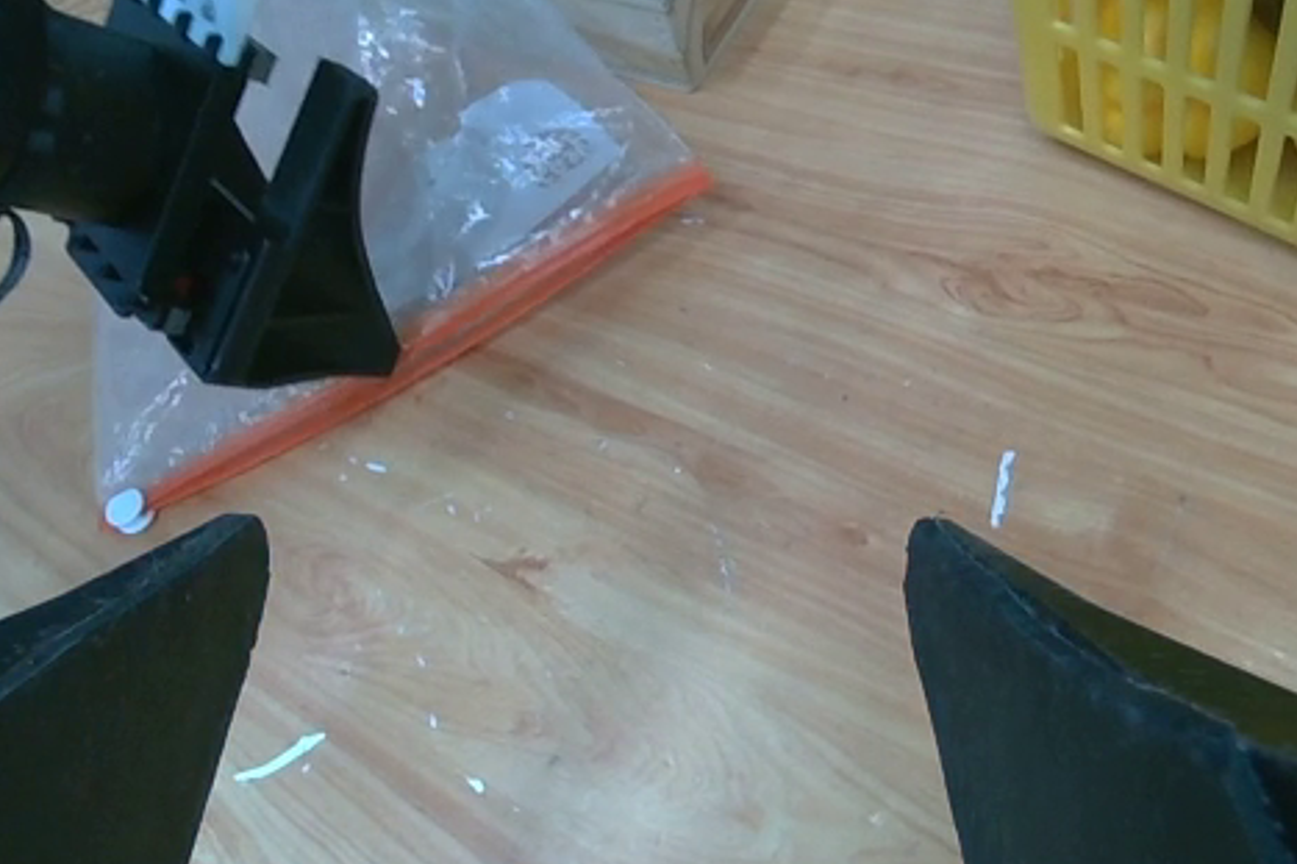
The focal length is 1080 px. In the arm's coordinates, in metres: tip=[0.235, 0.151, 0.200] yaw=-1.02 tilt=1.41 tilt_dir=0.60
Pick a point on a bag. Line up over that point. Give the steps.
Bag: pixel (515, 162)
Where the gripper would land: (774, 804)
Error right in the image: about -0.081 m
Error up in the image: about 0.235 m
Image right, in the arm's axes = (cos(yaw), sin(yaw)) = (cos(-1.02), sin(-1.02)) = (0.523, -0.852)
Image up, in the arm's axes = (-sin(yaw), cos(yaw)) = (0.852, 0.523)
Move = error right * image right + error up * image up = -0.081 * (0.523, -0.852) + 0.235 * (0.852, 0.523) = (0.158, 0.192) m
Goal = tip + move = (0.235, 0.151) + (0.158, 0.192) = (0.393, 0.343) m
Distance to move = sqrt(0.158^2 + 0.192^2) = 0.249 m
Lined up already (within 0.02 m)? 0.249 >= 0.02, so no
